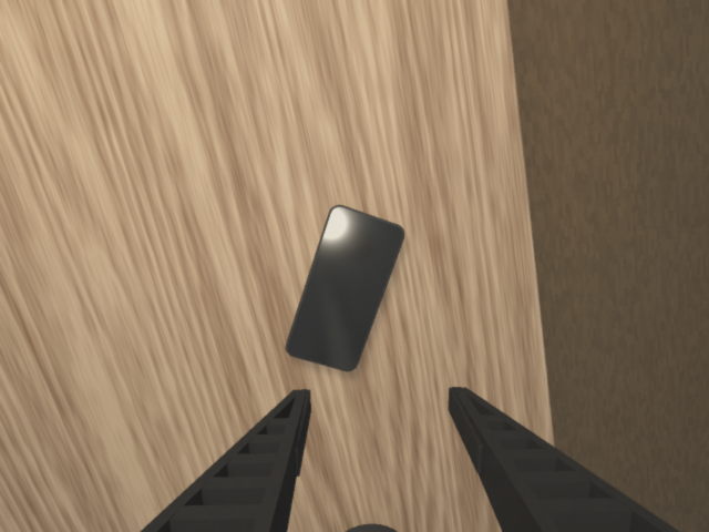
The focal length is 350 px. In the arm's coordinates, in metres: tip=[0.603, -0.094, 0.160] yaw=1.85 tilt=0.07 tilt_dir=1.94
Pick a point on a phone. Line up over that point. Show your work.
Phone: pixel (343, 288)
Spot straight below the gripper: (349, 284)
Offset right in the image ≈ -0.004 m
Offset up in the image ≈ -0.003 m
Image right, in the arm's axes = (cos(yaw), sin(yaw)) = (cos(1.85), sin(1.85)) = (-0.276, 0.961)
Image up, in the arm's axes = (-sin(yaw), cos(yaw)) = (-0.961, -0.276)
Move = offset right × image right + offset up × image up = -0.004 × (-0.276, 0.961) + (-0.003) × (-0.961, -0.276) = (0.004, -0.003) m
Target = tip + move = (0.603, -0.094) + (0.004, -0.003) = (0.607, -0.097) m
Distance to move = √(0.004² + (-0.003)²) = 0.005 m
Already lined up (within 0.02 m)? 0.005 < 0.02, so yes
